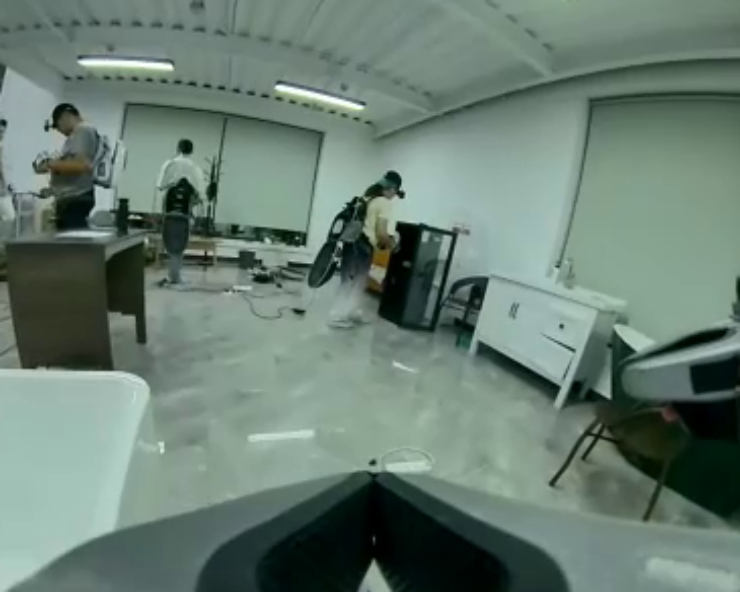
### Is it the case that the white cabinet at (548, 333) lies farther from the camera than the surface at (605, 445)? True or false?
true

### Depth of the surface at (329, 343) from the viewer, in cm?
234.7

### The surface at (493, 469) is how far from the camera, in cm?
120.6

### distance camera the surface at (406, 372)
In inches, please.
81.4

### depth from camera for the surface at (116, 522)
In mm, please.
234

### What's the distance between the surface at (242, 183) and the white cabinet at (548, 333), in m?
4.543

